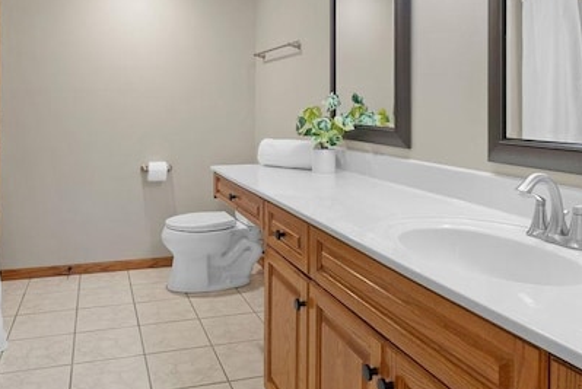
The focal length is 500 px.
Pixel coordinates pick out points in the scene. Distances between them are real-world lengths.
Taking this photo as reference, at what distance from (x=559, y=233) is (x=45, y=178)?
3.03m

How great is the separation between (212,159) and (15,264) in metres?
1.54

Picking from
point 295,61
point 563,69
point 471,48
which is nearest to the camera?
point 563,69

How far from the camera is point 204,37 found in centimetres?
357

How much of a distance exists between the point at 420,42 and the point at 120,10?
2.23 m

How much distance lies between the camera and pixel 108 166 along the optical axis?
11.2 feet

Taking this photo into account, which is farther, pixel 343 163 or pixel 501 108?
pixel 343 163

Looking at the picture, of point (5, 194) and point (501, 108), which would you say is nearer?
point (501, 108)

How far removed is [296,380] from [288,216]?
0.51 meters

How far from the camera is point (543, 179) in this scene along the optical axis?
1265mm

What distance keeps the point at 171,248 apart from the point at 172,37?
152 cm

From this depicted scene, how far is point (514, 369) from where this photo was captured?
79cm

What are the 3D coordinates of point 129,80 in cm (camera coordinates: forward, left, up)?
(340, 114, 80)

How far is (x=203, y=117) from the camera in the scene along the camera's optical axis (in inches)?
143

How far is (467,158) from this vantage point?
182 centimetres

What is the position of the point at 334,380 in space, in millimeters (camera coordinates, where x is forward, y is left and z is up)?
(1359, -107, -478)

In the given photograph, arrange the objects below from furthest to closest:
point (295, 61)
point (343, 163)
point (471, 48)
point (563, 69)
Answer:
point (295, 61), point (343, 163), point (471, 48), point (563, 69)

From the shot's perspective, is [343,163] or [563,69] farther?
[343,163]

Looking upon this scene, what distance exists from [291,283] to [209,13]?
2.57 metres

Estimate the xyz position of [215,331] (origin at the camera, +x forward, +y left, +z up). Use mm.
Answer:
(2619, 397, -703)

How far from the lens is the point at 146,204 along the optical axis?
355cm

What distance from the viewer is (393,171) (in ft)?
6.97

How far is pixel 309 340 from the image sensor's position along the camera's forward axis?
150cm
